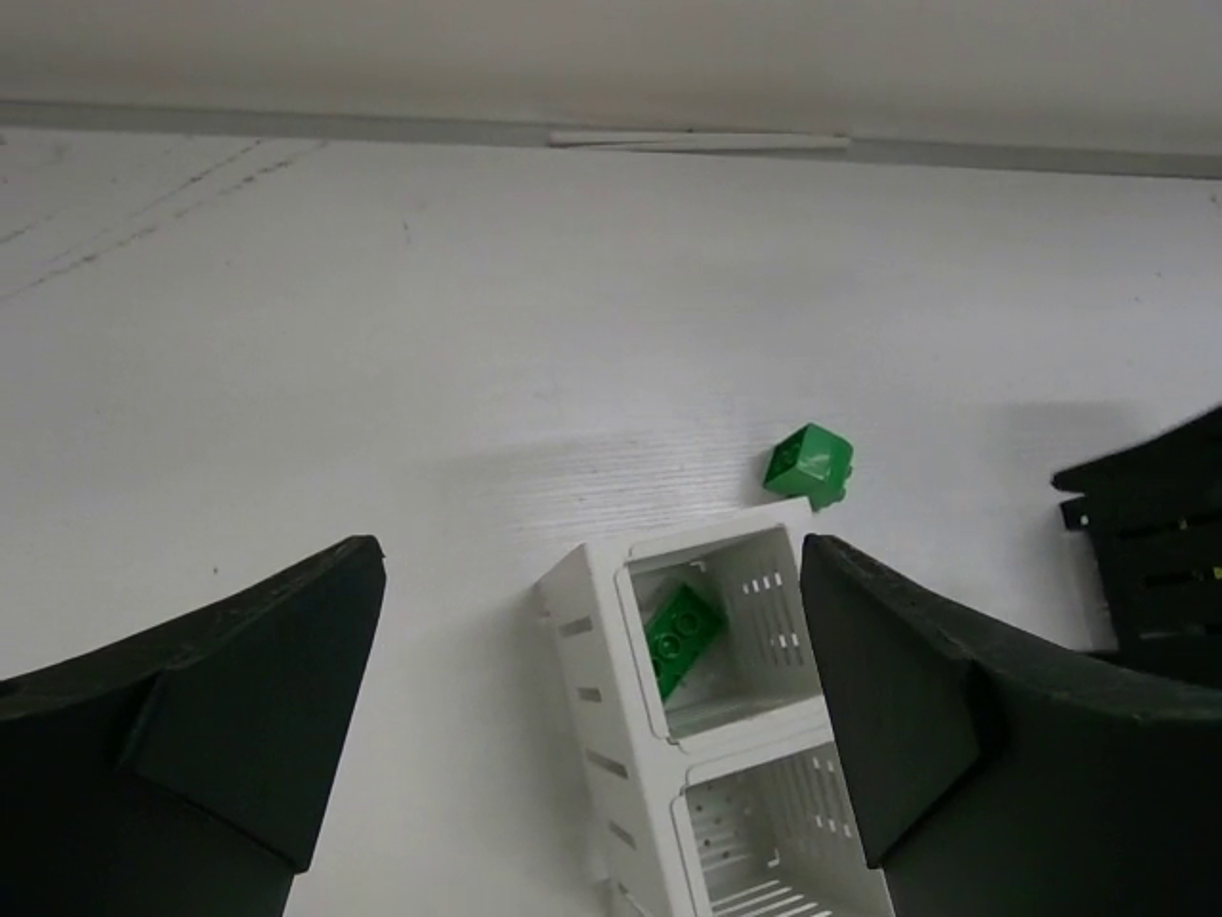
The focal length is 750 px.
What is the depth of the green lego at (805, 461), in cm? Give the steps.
Actual size ~ 4.8 cm
Edge pixels: (776, 450), (847, 479)
Size in pixels = sqrt((847 - 776)**2 + (479 - 450)**2) = 77 px
Distance = focal length * actual size / size in pixels = 750 * 4.8 / 77 = 46.8 cm
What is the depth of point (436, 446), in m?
0.437
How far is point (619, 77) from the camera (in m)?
0.489
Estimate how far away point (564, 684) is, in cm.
41.7
